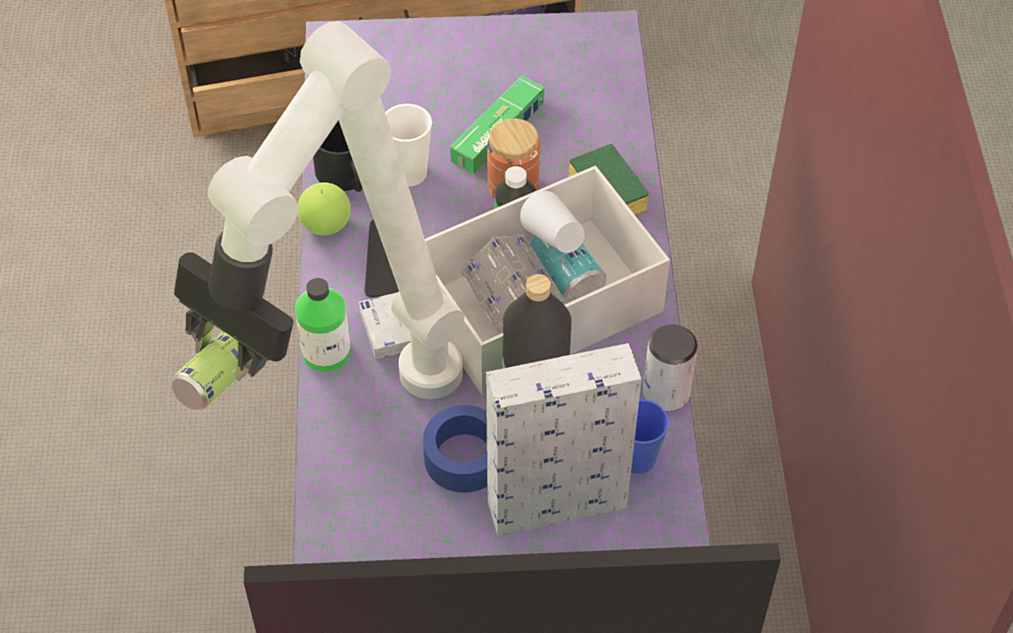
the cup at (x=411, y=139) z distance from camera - 2.57 m
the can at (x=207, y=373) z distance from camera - 2.04 m
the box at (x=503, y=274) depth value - 2.43 m
